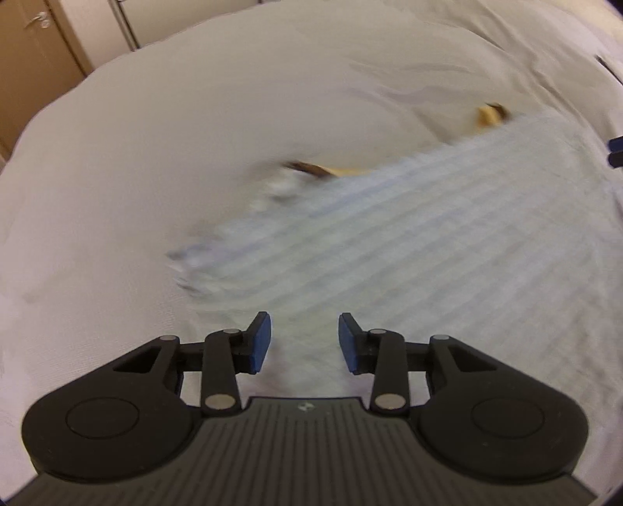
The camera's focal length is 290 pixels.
Question: Which is closer to the camera if you compare the spot at pixel 439,213 and the spot at pixel 308,155?
Answer: the spot at pixel 439,213

Question: Which has more distance from the camera: the spot at pixel 504,177 or the spot at pixel 232,343?
Answer: the spot at pixel 504,177

Question: Tell me which of the spot at pixel 359,76 and the spot at pixel 153,245 sits nearer to the lens.
Answer: the spot at pixel 153,245

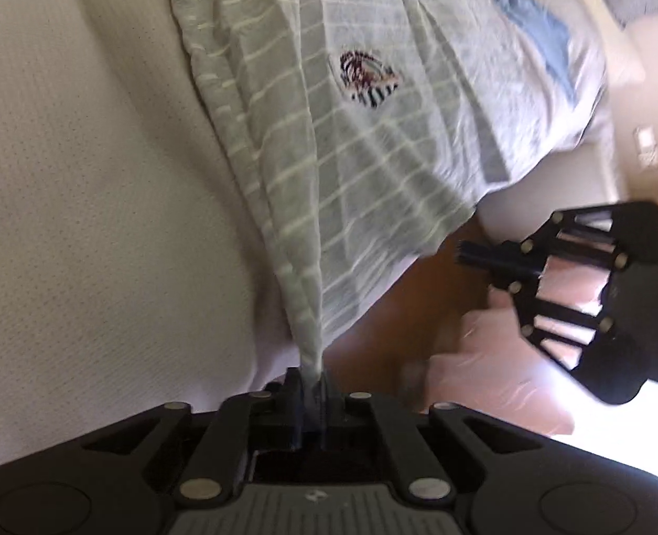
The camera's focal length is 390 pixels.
Question: Which is closer to the camera if you compare the spot at pixel 213,389 and the spot at pixel 517,416?
Answer: the spot at pixel 213,389

Question: Which has more distance from the camera: the spot at pixel 481,452 or the spot at pixel 202,349?
Answer: the spot at pixel 202,349

Question: Tell me which of the spot at pixel 598,108 and the spot at pixel 123,216 sits nearer to the lens.
Answer: the spot at pixel 123,216

